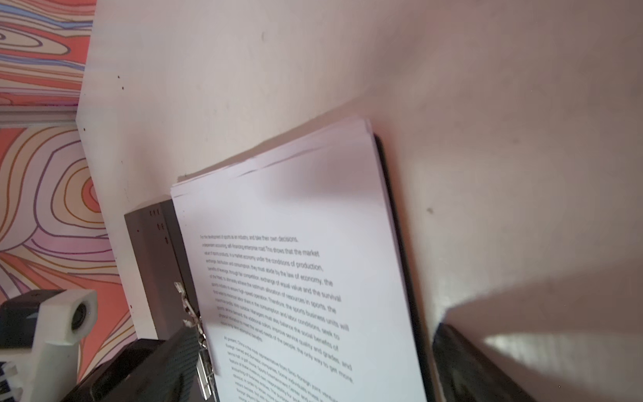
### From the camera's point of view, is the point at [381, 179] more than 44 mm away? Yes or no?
yes

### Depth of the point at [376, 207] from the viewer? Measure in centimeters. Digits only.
11

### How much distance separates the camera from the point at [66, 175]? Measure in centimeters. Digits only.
61

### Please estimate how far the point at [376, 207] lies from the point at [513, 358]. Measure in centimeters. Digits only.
6

